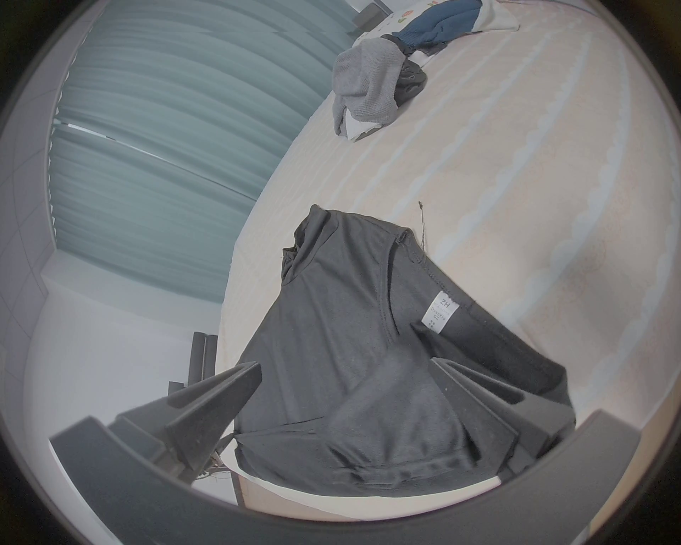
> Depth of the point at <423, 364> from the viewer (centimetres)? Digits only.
12.4
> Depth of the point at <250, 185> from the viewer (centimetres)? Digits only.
134.3
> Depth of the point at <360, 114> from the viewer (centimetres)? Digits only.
25.5
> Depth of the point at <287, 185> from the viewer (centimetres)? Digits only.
64.2
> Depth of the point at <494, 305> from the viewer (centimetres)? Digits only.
10.8
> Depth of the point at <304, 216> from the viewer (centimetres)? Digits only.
39.7
